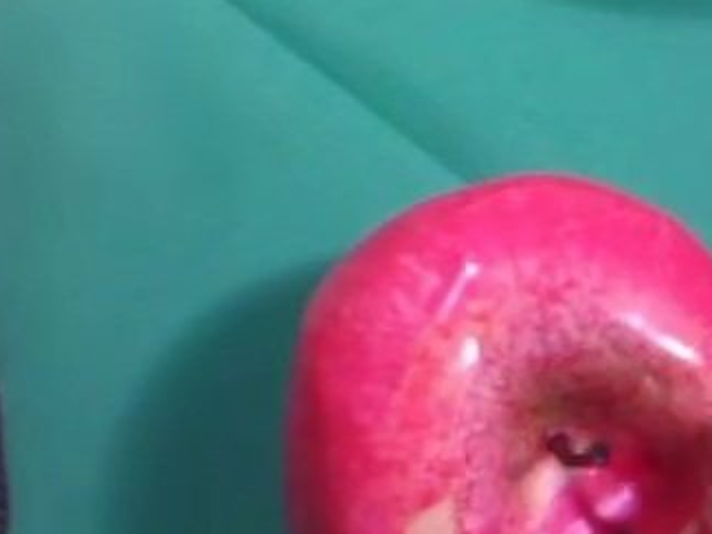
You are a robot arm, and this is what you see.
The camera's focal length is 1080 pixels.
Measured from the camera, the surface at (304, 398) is 14.8 cm away.
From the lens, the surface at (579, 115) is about 21.3 cm away.
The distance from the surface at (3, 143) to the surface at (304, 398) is 9.9 cm.
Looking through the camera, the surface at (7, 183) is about 21.3 cm away.
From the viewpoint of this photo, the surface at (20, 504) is 20.6 cm away.
